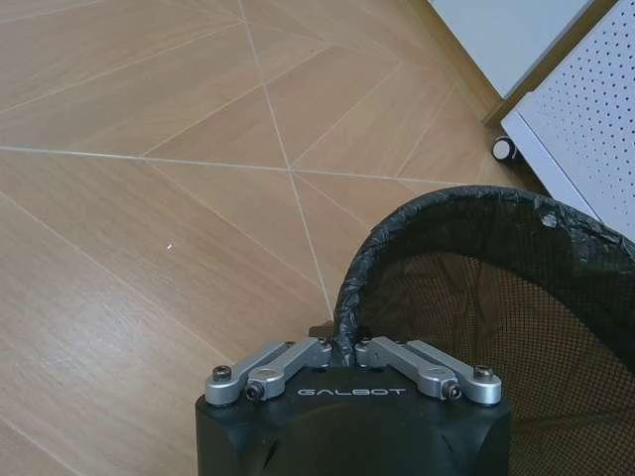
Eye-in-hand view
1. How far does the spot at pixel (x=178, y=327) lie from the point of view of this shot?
That's 40.2 centimeters.
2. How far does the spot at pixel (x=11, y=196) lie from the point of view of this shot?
That's 41.4 centimeters.
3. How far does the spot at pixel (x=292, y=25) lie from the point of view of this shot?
That's 84.0 centimeters.
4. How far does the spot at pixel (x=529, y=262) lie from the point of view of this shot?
That's 24.0 centimeters.
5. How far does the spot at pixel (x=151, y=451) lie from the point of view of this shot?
That's 34.1 centimeters.
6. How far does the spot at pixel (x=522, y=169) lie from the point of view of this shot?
That's 87.7 centimeters.
